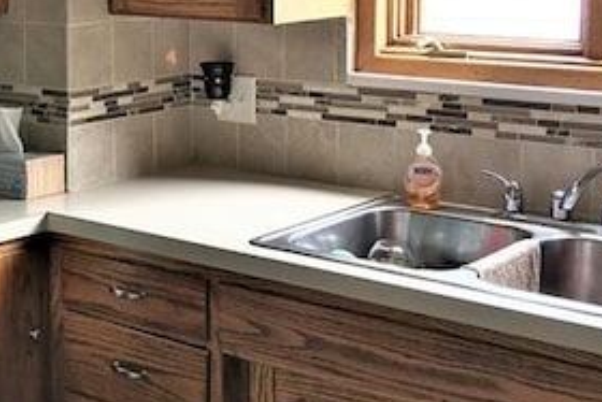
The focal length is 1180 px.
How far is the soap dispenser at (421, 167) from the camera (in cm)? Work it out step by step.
Edge pixels: (428, 127), (421, 208)
Actual span ≈ 17.6 cm
Apparent span = sqrt((428 - 421)^2 + (208 - 127)^2) = 81 px
Depth = focal length * actual span / apparent span = 1180 * 17.6 / 81 = 256.4 cm
